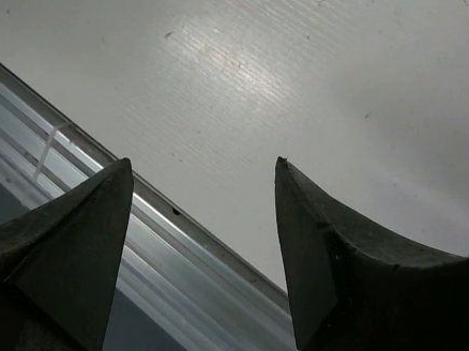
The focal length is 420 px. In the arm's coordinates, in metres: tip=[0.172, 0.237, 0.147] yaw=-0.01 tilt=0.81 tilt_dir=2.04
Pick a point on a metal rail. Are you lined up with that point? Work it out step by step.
Metal rail: at (154, 215)
Going straight down, the gripper lands at: (302, 112)
Gap right in the image ≈ -0.114 m
Gap up in the image ≈ -0.090 m
Image right, in the arm's axes = (cos(yaw), sin(yaw)) = (cos(-0.01), sin(-0.01)) = (1.000, -0.010)
Image up, in the arm's axes = (-sin(yaw), cos(yaw)) = (0.010, 1.000)
Move = gap right · image right + gap up · image up = -0.114 · (1.000, -0.010) + (-0.090) · (0.010, 1.000) = (-0.115, -0.089) m
Target = tip + move = (0.172, 0.237) + (-0.115, -0.089) = (0.057, 0.148) m
Distance to move = √((-0.115)² + (-0.089)²) = 0.145 m
Lined up (within 0.02 m)? 0.145 ≥ 0.02, so no
